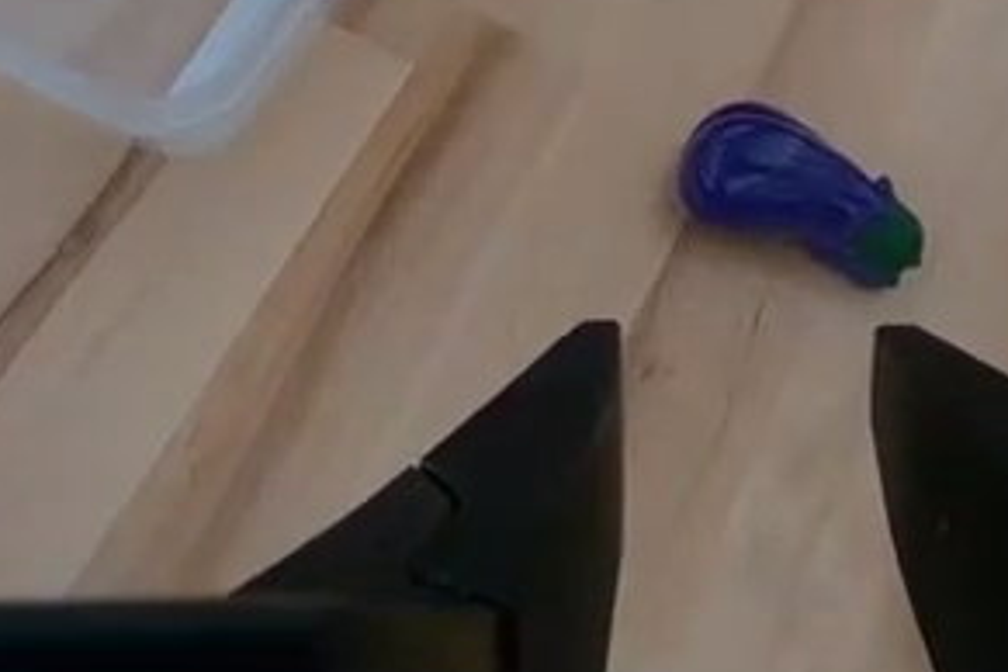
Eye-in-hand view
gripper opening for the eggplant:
3.0 cm
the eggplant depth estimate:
31.4 cm
